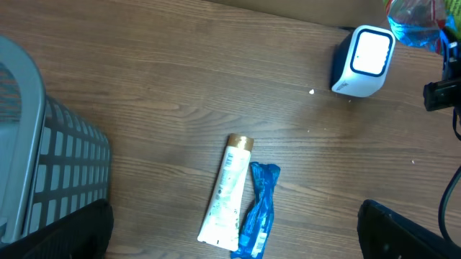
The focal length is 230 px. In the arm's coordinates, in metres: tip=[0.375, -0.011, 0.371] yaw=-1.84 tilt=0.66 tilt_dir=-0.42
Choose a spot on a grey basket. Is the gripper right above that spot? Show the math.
Grey basket: pixel (55, 148)
Where the gripper would land: (208, 183)
Error right in the image ≈ -0.166 m
Error up in the image ≈ 0.040 m
Image right, in the arm's axes = (cos(yaw), sin(yaw)) = (cos(-1.84), sin(-1.84)) = (-0.266, -0.964)
Image up, in the arm's axes = (-sin(yaw), cos(yaw)) = (0.964, -0.266)
Move = error right × image right + error up × image up = -0.166 × (-0.266, -0.964) + 0.040 × (0.964, -0.266) = (0.083, 0.149) m
New position = tip + move = (0.375, -0.011) + (0.083, 0.149) = (0.458, 0.138) m
Length of the move = √(0.083² + 0.149²) = 0.171 m
Lined up (within 0.02 m)? 0.171 ≥ 0.02, so no
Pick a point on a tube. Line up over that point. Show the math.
Tube: pixel (218, 234)
Where the gripper would land: (208, 183)
Error right in the image ≈ 0.020 m
Error up in the image ≈ -0.092 m
Image right, in the arm's axes = (cos(yaw), sin(yaw)) = (cos(-1.84), sin(-1.84)) = (-0.266, -0.964)
Image up, in the arm's axes = (-sin(yaw), cos(yaw)) = (0.964, -0.266)
Move = error right × image right + error up × image up = 0.020 × (-0.266, -0.964) + (-0.092) × (0.964, -0.266) = (-0.094, 0.005) m
New position = tip + move = (0.375, -0.011) + (-0.094, 0.005) = (0.281, -0.006) m
Length of the move = √((-0.094)² + 0.005²) = 0.094 m
Lined up to begin with (within 0.02 m)? 0.094 ≥ 0.02, so no
